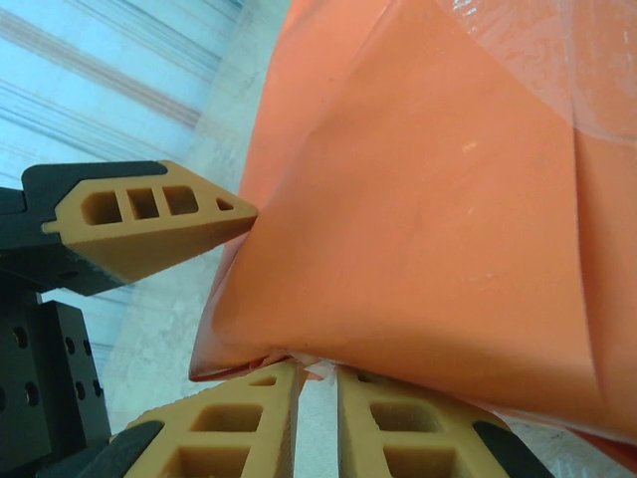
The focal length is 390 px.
Depth estimate for the spot at pixel [255, 85], please. Measure in cm. A rough figure will do. Spell it out. Forty-five centimetres.
Let me know the depth of the spot at pixel [193, 148]. Measure in cm. A rough figure will do. Spell it out. Sixty centimetres.
what's the gap in depth from the spot at pixel [178, 395] to the spot at pixel [143, 393]
Measure in cm. A rough figure will do. Spell it out. Eight centimetres.
Which is closer to the camera if you compare the spot at pixel [43, 325] and the spot at pixel [585, 143]? The spot at pixel [585, 143].
What's the spatial distance between the spot at pixel [43, 325] and the spot at pixel [585, 143]? Measure in cm. A rough figure will do. Spell it out. Fifteen centimetres.
what is distance of the spot at pixel [457, 318] to the camera
Measure in cm. A rough figure will do. Spell it out. Six centimetres.
Next, the distance between the spot at pixel [255, 85] and the spot at pixel [143, 393]. Measure in cm. A rough figure will do. Spell it out. Thirty-six centimetres.
